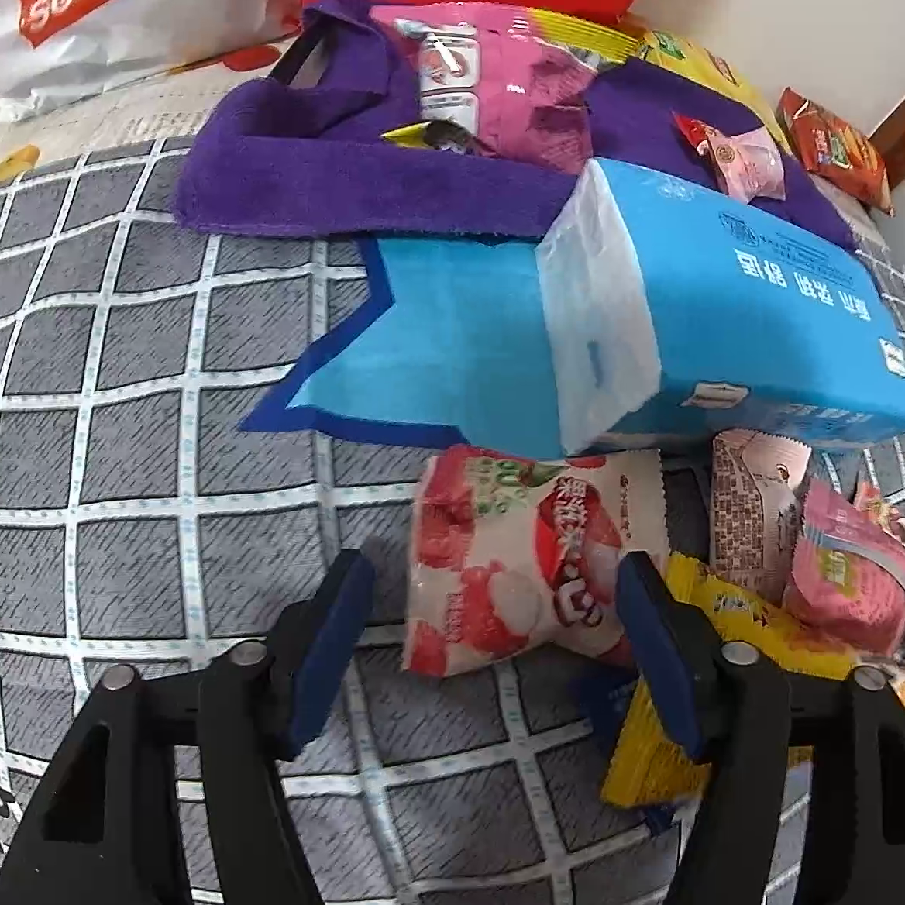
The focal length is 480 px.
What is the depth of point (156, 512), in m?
0.109
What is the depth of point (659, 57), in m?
0.268
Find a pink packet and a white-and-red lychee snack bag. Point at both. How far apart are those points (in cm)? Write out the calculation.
Pink packet: pixel (851, 582), depth ≈ 10.1 cm
White-and-red lychee snack bag: pixel (518, 559), depth ≈ 11.2 cm
Difference across the image ≈ 9.5 cm
Depth difference = 11.2 - 10.1 = 1.1 cm
Straight-line distance = sqrt(difference across the image^2 + depth difference^2) = sqrt(9.5^2 + 1.1^2) = 9.6 cm
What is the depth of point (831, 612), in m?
0.098
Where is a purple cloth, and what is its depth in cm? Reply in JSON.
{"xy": [363, 171], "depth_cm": 13.5}
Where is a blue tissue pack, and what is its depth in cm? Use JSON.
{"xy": [720, 334], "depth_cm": 11.1}
